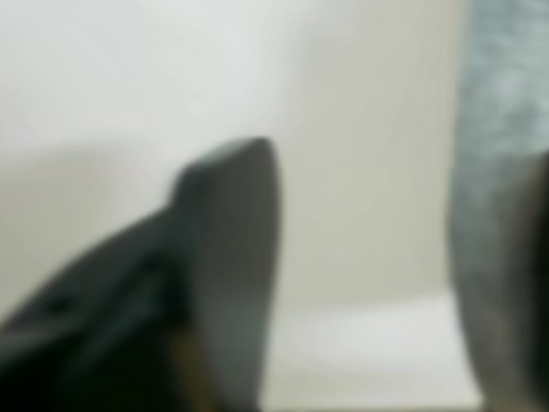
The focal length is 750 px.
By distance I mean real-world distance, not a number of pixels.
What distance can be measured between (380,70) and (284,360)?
10.2cm

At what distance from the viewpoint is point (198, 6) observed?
0.661 feet

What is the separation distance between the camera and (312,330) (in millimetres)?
225

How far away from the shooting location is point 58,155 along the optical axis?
0.25 meters

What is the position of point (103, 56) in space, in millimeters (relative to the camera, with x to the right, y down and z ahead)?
(-46, -42, 226)

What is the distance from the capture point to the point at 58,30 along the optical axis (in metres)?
0.23

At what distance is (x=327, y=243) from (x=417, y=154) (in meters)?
0.04

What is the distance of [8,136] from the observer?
0.26 m

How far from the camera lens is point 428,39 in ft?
0.55

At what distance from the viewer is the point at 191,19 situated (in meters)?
0.20

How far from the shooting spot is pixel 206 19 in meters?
0.20

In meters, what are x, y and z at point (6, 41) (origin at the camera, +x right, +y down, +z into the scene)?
(-0.077, -0.048, 0.243)

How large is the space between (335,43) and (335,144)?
26 millimetres

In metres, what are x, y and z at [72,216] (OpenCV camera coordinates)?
(-0.063, 0.004, 0.260)

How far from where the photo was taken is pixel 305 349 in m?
0.23
